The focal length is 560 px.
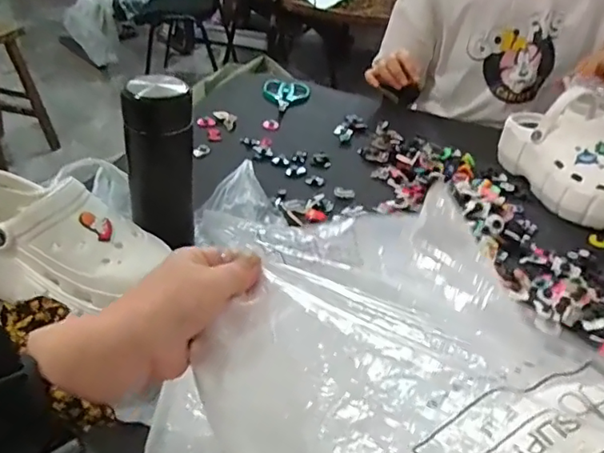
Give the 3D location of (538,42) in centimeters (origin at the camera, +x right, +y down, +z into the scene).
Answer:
(45.4, -35.3, 106.8)

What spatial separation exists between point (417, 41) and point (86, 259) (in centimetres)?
91.3

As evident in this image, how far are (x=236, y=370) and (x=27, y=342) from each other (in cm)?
12.3

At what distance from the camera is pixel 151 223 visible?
538 millimetres

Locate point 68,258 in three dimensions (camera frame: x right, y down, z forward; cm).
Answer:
(-19.5, 2.7, 46.4)

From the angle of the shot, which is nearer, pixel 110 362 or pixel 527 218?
pixel 110 362

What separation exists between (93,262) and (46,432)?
0.621 ft

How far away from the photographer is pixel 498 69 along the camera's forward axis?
3.639 ft

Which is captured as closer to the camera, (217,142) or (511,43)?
(217,142)

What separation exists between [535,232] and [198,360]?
52.6 cm

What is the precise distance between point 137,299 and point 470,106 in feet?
3.227

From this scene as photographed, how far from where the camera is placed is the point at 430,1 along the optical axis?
1.110 meters

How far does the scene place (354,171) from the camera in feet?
2.674

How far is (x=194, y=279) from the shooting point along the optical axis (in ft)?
1.148

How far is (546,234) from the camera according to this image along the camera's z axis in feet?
2.382

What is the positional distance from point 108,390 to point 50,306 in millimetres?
67

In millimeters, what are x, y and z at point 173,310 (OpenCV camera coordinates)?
(-78, 51, 337)

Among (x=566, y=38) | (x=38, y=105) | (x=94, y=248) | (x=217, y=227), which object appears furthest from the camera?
(x=38, y=105)

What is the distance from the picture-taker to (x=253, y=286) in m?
0.389

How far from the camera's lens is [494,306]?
40.0 cm

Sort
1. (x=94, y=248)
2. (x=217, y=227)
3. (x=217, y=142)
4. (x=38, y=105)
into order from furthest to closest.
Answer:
(x=38, y=105) → (x=217, y=142) → (x=217, y=227) → (x=94, y=248)

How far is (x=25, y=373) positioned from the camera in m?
0.294

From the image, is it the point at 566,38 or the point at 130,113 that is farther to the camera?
the point at 566,38
